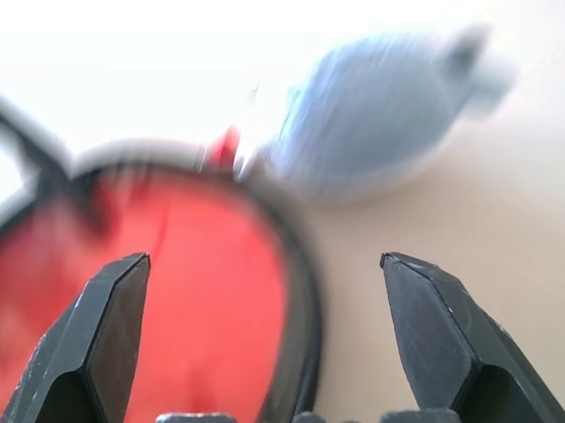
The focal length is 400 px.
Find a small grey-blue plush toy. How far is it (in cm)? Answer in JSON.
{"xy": [383, 97], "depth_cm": 19.1}
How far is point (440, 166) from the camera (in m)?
0.22
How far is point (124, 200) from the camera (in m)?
0.23
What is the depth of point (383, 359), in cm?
17.3
